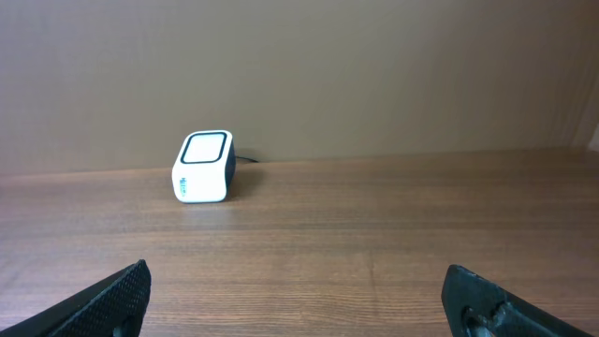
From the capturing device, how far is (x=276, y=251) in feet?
1.273

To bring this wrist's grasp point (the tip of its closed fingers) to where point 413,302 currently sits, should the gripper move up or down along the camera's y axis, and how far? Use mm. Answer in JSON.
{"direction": "down", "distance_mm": 101}

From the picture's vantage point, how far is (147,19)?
53.6cm

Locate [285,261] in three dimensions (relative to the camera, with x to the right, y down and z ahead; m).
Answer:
(-0.013, 0.115, 0.371)

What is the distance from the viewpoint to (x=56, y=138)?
0.645 m

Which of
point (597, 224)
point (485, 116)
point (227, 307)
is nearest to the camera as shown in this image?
point (227, 307)

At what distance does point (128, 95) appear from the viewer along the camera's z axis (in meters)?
0.599

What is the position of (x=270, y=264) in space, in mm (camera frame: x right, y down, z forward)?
(-31, 118, 367)

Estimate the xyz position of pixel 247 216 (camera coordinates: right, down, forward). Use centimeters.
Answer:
(-7.5, 7.6, 46.5)

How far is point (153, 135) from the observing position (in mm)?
635

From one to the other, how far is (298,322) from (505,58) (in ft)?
1.870

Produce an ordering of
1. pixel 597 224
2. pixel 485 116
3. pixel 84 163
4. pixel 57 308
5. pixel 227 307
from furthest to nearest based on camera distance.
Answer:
pixel 84 163 → pixel 485 116 → pixel 597 224 → pixel 227 307 → pixel 57 308

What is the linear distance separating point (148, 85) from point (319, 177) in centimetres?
37.7

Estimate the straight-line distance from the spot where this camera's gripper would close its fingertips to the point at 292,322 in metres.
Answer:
0.228

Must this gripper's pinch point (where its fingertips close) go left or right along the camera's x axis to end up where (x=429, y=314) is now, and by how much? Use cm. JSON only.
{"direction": "right", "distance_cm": 12.7}

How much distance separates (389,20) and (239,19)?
263mm

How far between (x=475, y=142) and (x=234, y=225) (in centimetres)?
50.7

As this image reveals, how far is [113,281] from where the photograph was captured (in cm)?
7.8

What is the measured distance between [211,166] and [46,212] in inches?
12.13

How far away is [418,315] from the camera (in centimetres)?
29.0

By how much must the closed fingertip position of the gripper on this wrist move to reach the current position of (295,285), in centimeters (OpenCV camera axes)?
(-0.1, 9.6, 23.9)

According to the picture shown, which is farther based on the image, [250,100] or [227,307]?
[250,100]

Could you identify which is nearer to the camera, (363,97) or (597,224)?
(597,224)

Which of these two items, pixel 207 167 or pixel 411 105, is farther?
pixel 411 105

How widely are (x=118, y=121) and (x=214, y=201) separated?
0.979ft

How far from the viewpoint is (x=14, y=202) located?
22.29 inches

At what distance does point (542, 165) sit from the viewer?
1.801 feet
